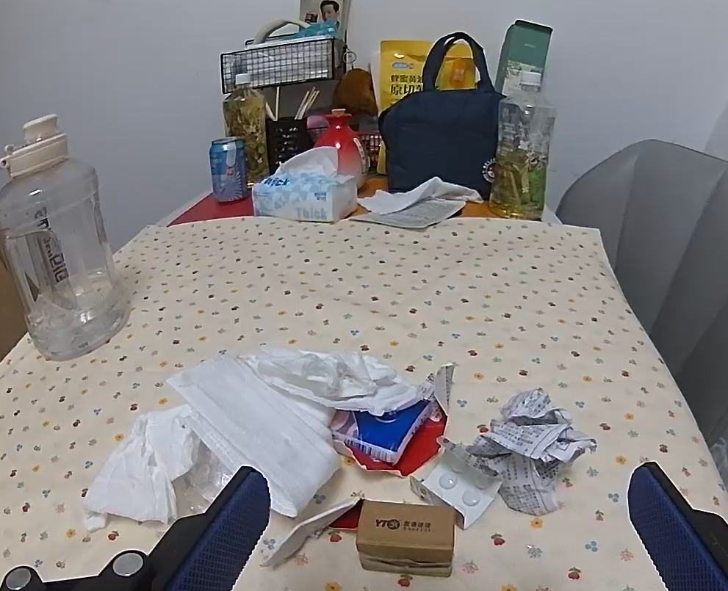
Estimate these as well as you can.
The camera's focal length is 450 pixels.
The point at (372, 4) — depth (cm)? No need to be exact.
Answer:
Around 90 cm
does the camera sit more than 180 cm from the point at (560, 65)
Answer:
No
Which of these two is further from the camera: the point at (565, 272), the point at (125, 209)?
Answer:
The point at (125, 209)
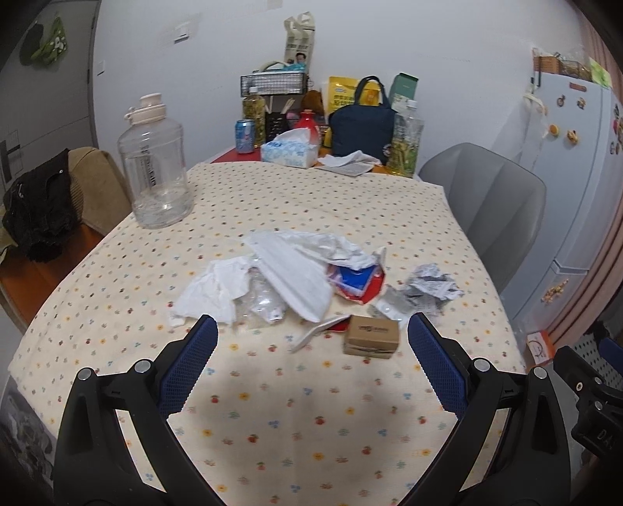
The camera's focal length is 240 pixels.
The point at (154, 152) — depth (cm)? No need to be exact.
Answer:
Around 29 cm
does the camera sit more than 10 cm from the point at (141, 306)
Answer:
Yes
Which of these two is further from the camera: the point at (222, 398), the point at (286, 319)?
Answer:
The point at (286, 319)
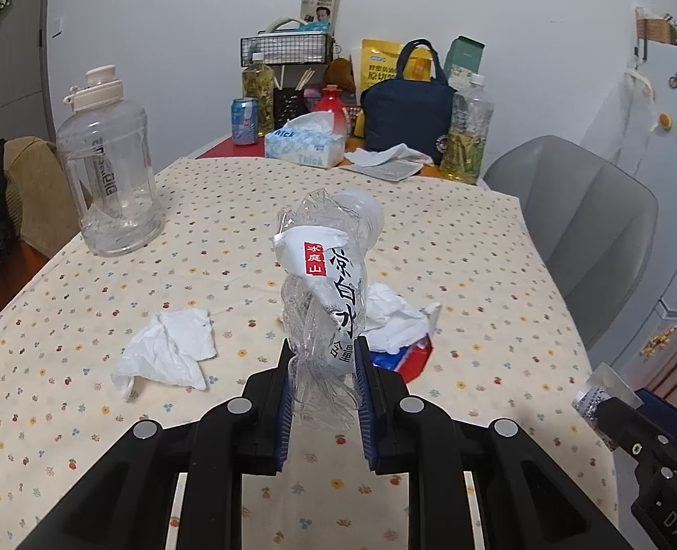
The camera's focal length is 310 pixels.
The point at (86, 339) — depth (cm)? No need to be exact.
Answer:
Around 22 cm
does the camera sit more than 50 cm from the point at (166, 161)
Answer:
Yes
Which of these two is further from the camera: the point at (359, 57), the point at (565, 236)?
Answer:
The point at (359, 57)
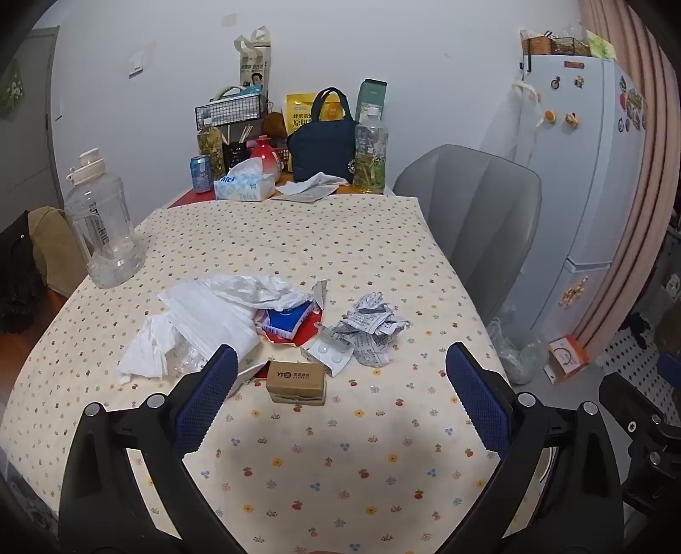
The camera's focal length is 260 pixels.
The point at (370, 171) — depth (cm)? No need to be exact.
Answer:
Around 64 cm
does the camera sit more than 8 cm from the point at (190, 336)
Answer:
Yes
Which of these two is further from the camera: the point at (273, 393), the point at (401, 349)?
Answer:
The point at (401, 349)
